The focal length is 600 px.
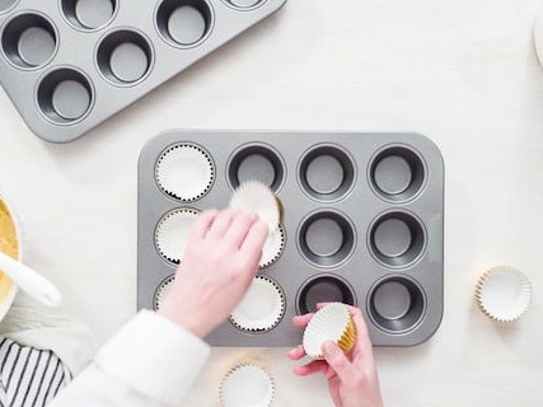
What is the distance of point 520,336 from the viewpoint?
2.76 feet

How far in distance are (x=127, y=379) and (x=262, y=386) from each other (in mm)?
286

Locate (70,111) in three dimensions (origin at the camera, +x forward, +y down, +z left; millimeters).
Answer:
(834, -129, 281)

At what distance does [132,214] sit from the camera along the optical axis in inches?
32.6

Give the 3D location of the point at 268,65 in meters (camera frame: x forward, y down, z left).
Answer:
(0.84, -0.19, 0.00)

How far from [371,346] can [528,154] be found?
1.15 ft

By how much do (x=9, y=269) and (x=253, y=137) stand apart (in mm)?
336

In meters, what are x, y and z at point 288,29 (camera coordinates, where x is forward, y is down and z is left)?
(0.84, -0.24, -0.02)

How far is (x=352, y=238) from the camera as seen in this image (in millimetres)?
791

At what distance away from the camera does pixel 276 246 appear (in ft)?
2.56

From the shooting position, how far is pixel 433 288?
794mm

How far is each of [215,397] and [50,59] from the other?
20.1 inches

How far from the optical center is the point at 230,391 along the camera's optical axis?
806mm

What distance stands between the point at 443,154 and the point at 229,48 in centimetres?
33

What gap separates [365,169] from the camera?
2.59 ft

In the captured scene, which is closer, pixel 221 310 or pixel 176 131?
pixel 221 310

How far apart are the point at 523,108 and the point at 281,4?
370 millimetres

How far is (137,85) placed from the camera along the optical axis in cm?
80

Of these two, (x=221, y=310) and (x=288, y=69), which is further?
(x=288, y=69)

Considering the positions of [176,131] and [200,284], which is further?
[176,131]

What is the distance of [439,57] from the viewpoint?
2.75ft
